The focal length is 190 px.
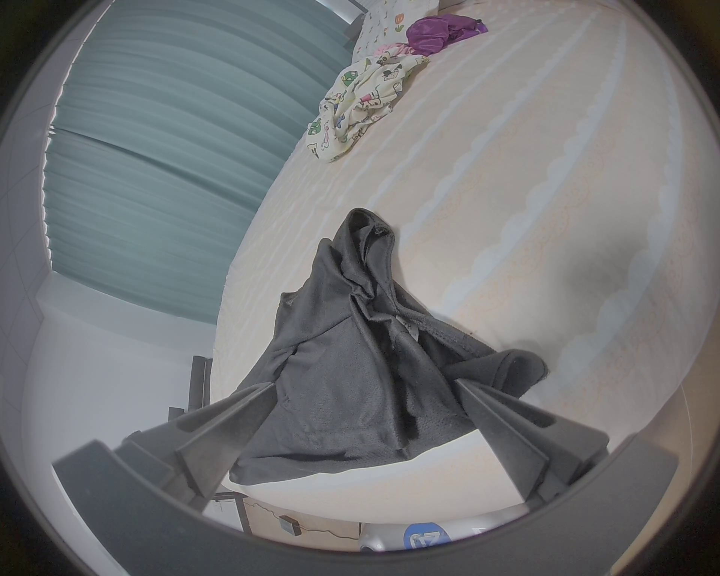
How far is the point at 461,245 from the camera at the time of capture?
0.129 m

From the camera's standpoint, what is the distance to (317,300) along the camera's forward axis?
21.3cm

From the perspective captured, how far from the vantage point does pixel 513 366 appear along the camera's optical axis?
2.89 inches

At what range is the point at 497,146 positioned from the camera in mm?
119

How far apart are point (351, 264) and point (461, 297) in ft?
0.330

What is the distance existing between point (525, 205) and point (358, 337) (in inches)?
6.01

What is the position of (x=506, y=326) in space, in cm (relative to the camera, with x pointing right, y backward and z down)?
(8.4, -9.4, 2.2)

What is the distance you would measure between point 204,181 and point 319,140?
1.462 m

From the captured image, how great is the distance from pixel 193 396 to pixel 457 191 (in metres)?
2.588

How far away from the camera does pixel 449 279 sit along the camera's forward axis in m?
0.129

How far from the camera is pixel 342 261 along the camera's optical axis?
197 mm

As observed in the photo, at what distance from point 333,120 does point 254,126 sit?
51.34 inches

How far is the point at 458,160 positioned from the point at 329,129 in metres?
0.273

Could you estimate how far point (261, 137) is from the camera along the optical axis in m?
1.094

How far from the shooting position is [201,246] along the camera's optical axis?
4.756 feet

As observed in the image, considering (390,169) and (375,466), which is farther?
(390,169)

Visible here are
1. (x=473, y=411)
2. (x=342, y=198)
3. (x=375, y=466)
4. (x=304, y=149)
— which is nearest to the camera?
(x=473, y=411)

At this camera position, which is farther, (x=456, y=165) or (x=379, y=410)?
(x=456, y=165)

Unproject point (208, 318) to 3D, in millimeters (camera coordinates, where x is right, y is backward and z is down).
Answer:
(-1896, -2047, 379)

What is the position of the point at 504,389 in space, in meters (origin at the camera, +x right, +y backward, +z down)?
(0.070, -0.074, 0.049)

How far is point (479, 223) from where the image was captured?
122 mm

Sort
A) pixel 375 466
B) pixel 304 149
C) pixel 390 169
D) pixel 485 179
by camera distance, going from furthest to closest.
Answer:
pixel 304 149
pixel 390 169
pixel 485 179
pixel 375 466

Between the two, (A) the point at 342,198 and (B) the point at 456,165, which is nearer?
(B) the point at 456,165
